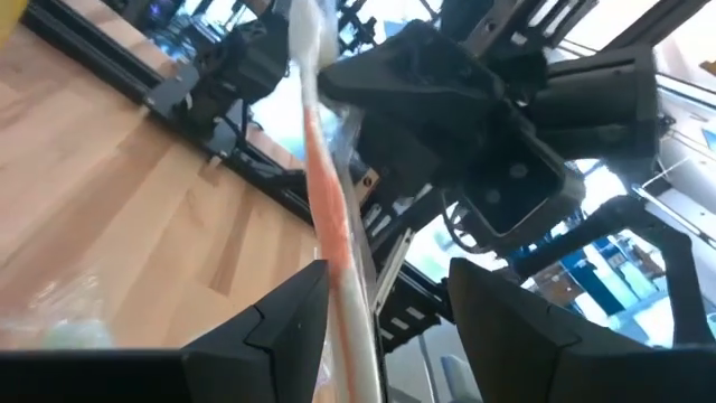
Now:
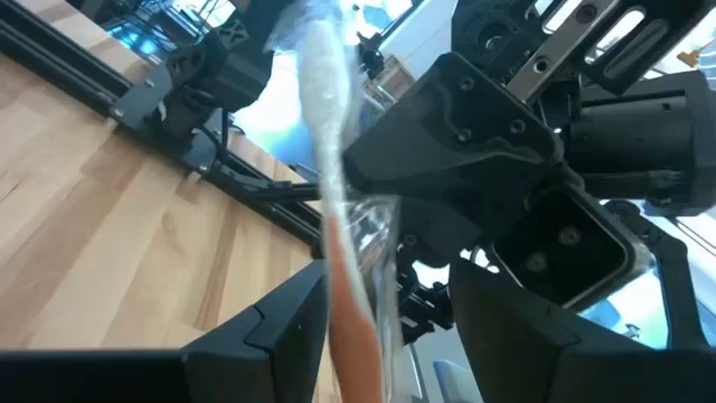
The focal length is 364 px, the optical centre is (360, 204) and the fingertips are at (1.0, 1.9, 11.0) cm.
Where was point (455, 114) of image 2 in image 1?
[421, 65]
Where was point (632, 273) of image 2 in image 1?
[561, 196]
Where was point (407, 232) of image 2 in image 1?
[382, 163]
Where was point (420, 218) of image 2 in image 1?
[389, 145]
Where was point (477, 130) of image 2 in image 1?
[436, 76]
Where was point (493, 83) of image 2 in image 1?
[450, 43]
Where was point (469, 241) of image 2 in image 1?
[431, 168]
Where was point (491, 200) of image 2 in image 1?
[447, 132]
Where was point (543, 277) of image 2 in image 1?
[499, 208]
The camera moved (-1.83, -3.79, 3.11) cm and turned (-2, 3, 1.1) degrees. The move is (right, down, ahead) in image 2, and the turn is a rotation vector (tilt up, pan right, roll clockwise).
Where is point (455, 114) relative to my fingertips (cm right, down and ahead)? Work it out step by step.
Same point in image 1: (421, 65)
Lens distortion: small
Without the rotation = (421, 65) rotated by (2, -3, -1.1) degrees = (399, 50)
Disparity in y = 50 - 114 = -64 px
Pixels from centre = 50 - 204 = -154 px
Depth = (focal length * move down - pixels from centre * move ahead) / disparity = (364 * (-3.79) - (-154) * 3.11) / (-64) = (-1379.56 - (-478.94)) / (-64) = -900.62 / (-64) = 14.1 cm
Right of the camera = (x - centre x) * depth / focal length = (455 - 360) * 14.1 / 364 = 3.7 cm
Down from the camera = (y - centre y) * depth / focal length = (114 - 204) * 14.1 / 364 = -3.5 cm
From the fingertips = (right, down, depth) - fingertips = (3.7, -3.5, 14.1) - (1.0, 1.9, 11.0) = (2.7, -5.4, 3.1) cm
Between the fingers? no
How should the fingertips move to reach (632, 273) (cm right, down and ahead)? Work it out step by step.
Same point in image 1: (561, 196)
Lens distortion: small
Without the rotation = (561, 196) rotated by (2, -3, -1.1) degrees = (537, 180)
Disparity in x = 537 - 632 = -95 px
Pixels from centre = 537 - 360 = 177 px
Depth = (focal length * move right - pixels from centre * move ahead) / disparity = (364 * (-1.83) - 177 * 3.11) / (-95) = (-666.12 - 550.47) / (-95) = -1216.59 / (-95) = 12.8 cm
Right of the camera ≈ 9.7 cm
Down from the camera ≈ 2.5 cm
From the fingertips = (right, down, depth) - fingertips = (9.7, 2.5, 12.8) - (1.0, 1.9, 11.0) = (8.7, 0.6, 1.8) cm
Between the fingers? no
